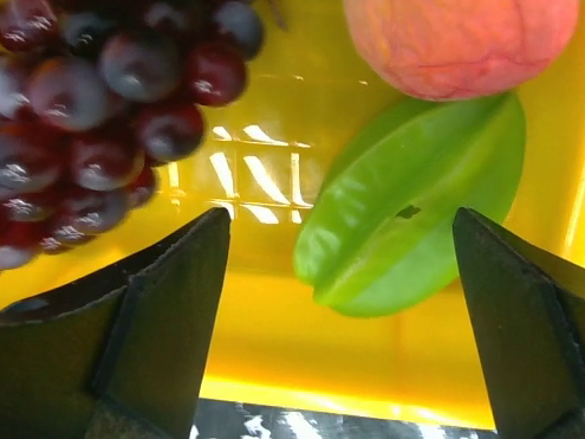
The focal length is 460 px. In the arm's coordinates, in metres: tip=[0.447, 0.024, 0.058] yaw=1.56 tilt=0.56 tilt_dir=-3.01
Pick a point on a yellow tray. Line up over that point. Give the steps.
Yellow tray: at (283, 350)
Where the gripper would land: (342, 214)
Gap right in the picture ≈ -0.022 m
Gap up in the picture ≈ -0.055 m
Picture right, in the arm's axes = (cos(yaw), sin(yaw)) = (cos(1.56), sin(1.56)) = (0.011, 1.000)
Picture up, in the arm's axes = (-sin(yaw), cos(yaw)) = (-1.000, 0.011)
Move = gap right · picture right + gap up · picture up = -0.022 · (0.011, 1.000) + (-0.055) · (-1.000, 0.011) = (0.055, -0.023) m
Goal = tip + move = (0.447, 0.024) + (0.055, -0.023) = (0.502, 0.001) m
Distance to move = √(0.055² + (-0.023)²) = 0.060 m
Lined up already (within 0.02 m)? 0.060 ≥ 0.02, so no
